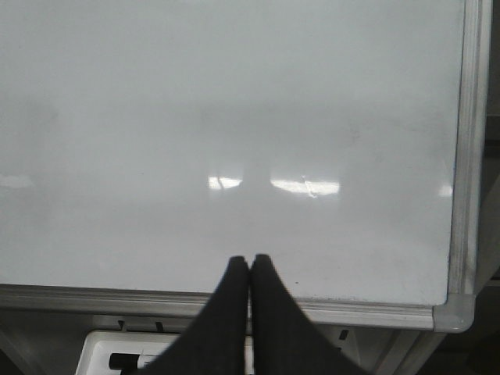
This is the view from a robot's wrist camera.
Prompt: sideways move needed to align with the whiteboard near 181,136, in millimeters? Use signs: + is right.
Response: -53

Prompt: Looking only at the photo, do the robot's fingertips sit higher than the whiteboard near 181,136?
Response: no

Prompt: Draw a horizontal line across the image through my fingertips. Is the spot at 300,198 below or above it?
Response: above

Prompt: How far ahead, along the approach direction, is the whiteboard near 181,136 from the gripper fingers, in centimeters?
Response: 18.8

